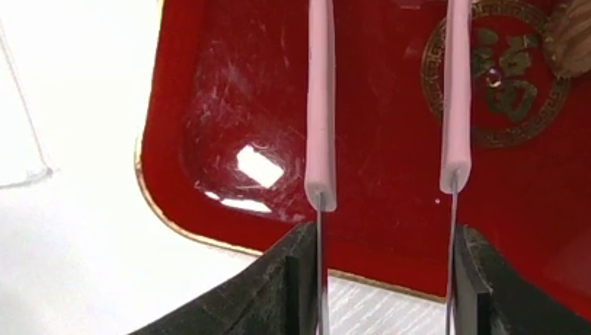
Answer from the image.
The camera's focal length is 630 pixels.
the surface at (162, 57)/the surface at (26, 308) farther from lens = the surface at (26, 308)
the surface at (66, 316) depth = 28.9 cm
depth at the surface at (403, 0) = 22.6 cm
